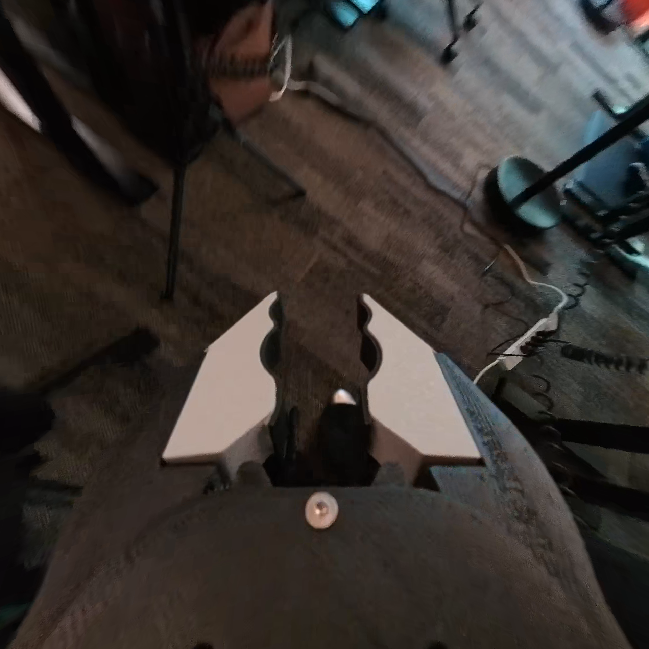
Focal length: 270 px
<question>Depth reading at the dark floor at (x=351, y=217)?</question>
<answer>~97.8cm</answer>
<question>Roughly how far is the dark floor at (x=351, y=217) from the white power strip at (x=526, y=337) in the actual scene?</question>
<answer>~76.4cm</answer>
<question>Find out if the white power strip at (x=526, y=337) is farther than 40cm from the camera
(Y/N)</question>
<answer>Y</answer>
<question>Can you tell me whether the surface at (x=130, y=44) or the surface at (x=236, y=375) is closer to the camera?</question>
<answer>The surface at (x=236, y=375)</answer>
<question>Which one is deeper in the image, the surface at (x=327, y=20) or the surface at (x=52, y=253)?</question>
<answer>The surface at (x=327, y=20)</answer>
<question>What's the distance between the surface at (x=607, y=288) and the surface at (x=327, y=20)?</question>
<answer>~180.0cm</answer>
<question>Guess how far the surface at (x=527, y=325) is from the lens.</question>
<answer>~111.3cm</answer>
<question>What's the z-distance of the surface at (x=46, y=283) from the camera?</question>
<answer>~65.1cm</answer>
